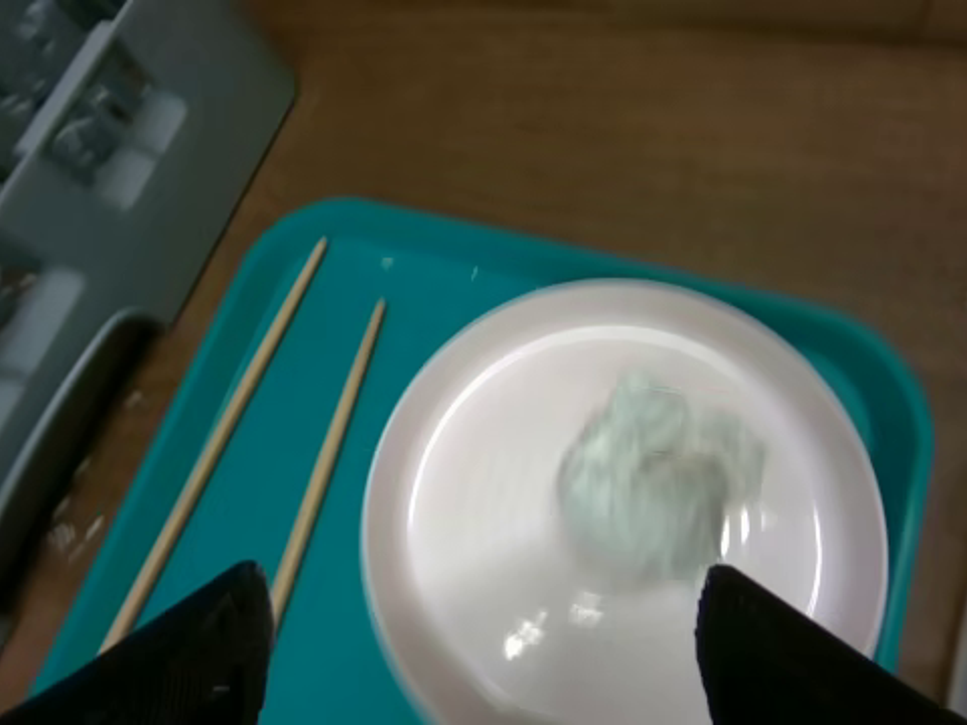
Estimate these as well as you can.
To get farther from the tissue, which way should the gripper slide sideways in the camera's view, left or right?
Answer:
Left
In a left-to-right mirrored copy of this picture, which half holds the tissue: right or left?
Answer:
Left
